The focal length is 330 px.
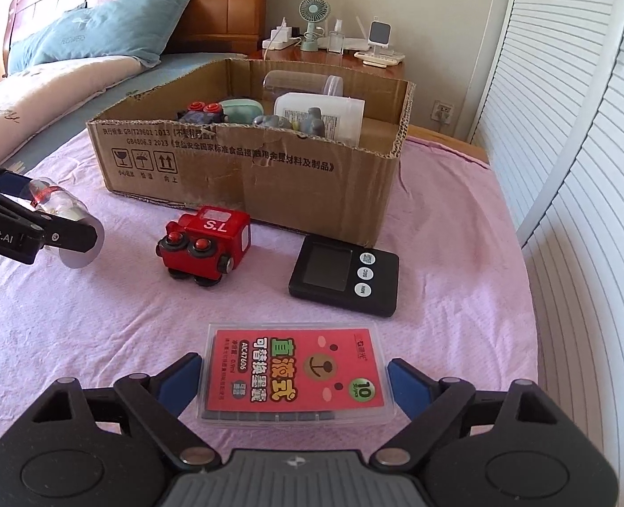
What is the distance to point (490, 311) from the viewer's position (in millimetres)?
209

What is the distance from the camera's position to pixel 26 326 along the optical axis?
16.6 centimetres

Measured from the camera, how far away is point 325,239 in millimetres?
235

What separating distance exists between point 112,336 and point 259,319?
0.095 m

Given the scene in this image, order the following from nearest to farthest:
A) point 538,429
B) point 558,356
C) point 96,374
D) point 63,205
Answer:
point 538,429 < point 96,374 < point 63,205 < point 558,356

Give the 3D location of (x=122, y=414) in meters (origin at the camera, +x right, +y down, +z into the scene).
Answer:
(-0.051, 0.043, 0.071)

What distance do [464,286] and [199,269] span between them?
18.6 cm

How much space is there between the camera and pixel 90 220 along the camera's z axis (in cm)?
18.4

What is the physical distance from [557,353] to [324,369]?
1.450ft

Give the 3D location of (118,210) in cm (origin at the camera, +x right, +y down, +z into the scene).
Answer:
(-17.0, -4.2, 25.5)

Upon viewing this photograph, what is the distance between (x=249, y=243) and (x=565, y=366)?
0.445 meters

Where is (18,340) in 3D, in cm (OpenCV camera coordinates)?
(-20.5, 5.5, 15.7)

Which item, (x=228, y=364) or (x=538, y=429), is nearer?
(x=538, y=429)

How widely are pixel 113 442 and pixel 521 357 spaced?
226mm

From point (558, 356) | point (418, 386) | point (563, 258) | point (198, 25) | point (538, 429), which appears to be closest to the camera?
point (538, 429)

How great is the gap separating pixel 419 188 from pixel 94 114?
2.441ft

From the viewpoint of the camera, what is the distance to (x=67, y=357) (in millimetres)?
157

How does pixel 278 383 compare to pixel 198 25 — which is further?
pixel 198 25

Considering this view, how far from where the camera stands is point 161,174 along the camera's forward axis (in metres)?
0.239

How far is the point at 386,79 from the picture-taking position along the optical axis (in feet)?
1.189

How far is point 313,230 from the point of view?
0.236 metres

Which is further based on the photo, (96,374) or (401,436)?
(96,374)

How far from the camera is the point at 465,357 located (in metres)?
0.184
